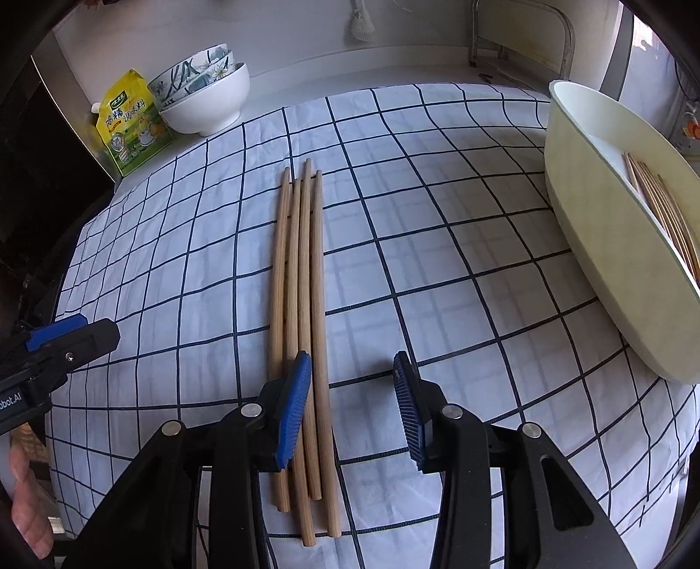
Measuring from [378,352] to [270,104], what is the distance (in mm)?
374

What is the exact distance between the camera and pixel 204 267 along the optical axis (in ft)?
0.575

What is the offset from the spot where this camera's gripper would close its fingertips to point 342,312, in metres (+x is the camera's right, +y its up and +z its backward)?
(-0.006, 0.029, -0.016)

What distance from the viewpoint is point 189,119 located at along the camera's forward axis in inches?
9.29

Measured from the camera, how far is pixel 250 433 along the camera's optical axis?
0.068 metres

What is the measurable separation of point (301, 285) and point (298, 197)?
0.074 m

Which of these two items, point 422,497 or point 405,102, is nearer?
point 422,497

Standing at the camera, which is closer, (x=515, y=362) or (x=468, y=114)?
(x=515, y=362)

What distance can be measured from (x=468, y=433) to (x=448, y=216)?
0.139 metres

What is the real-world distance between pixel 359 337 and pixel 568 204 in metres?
0.152

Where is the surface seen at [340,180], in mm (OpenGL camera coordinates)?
(-8, 90, -192)

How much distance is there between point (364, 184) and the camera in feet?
0.613

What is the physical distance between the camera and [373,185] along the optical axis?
0.605 feet

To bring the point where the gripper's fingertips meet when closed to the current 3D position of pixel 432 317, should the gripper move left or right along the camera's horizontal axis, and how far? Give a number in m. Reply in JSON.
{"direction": "right", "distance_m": 0.041}

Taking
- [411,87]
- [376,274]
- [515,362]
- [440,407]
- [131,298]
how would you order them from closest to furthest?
[440,407] < [515,362] < [376,274] < [131,298] < [411,87]

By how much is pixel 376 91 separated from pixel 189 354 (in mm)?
288

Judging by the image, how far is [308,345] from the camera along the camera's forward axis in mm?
136

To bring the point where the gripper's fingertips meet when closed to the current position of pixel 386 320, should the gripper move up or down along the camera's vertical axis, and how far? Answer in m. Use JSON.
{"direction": "up", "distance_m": 0.025}

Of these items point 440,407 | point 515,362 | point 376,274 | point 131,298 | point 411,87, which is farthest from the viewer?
point 411,87

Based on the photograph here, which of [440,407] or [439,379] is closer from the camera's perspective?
[440,407]

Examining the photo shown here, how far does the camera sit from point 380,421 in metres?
0.118

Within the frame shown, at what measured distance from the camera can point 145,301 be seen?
17.3 centimetres

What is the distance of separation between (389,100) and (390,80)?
139 millimetres

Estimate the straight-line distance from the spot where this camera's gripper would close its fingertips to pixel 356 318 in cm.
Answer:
2.9

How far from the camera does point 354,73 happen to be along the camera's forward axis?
1.048ft

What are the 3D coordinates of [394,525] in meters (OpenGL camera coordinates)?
(0.021, -0.108, -0.093)

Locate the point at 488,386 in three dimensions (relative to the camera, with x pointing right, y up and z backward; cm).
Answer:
(6.8, -4.4, -11.6)
